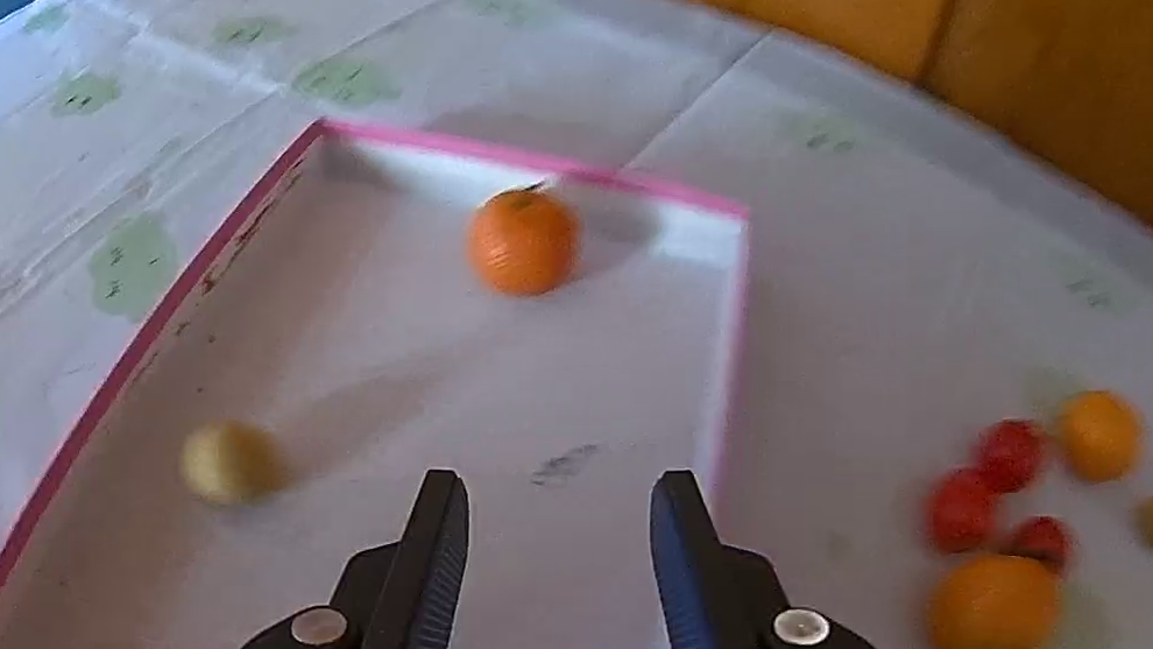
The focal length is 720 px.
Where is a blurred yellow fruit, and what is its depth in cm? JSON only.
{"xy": [231, 463], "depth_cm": 19.8}
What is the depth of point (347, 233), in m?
0.283
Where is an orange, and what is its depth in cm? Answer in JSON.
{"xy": [524, 242], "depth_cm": 24.5}
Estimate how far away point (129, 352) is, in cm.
20.5
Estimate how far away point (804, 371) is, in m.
0.258
